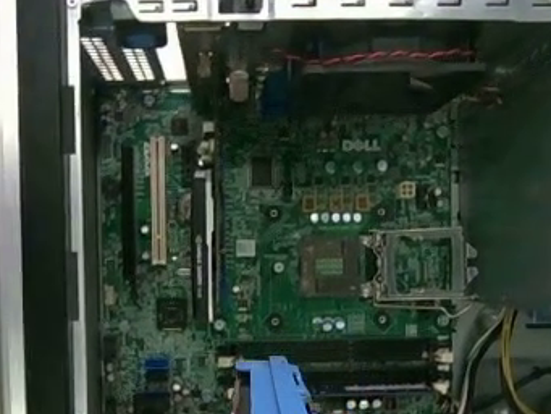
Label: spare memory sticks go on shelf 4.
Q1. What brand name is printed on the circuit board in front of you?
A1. The board is marked with the name DELL.

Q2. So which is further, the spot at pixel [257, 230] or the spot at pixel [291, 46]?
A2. the spot at pixel [257, 230]

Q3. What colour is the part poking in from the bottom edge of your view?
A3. Bright blue

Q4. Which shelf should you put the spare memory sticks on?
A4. The spare memory sticks should go on shelf 4.

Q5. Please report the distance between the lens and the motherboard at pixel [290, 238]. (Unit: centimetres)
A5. 45cm

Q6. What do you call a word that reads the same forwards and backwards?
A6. A palindrome

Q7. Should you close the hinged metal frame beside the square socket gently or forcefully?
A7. Gently

